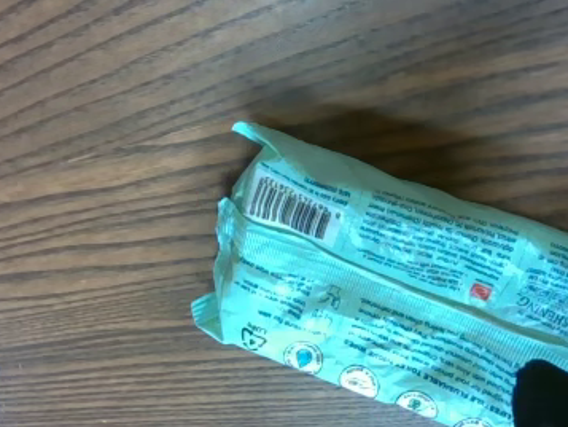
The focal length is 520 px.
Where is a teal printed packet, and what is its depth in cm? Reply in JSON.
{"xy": [396, 287], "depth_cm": 14.4}
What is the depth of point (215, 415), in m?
0.218
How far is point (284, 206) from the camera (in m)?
0.149
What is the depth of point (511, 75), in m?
0.149
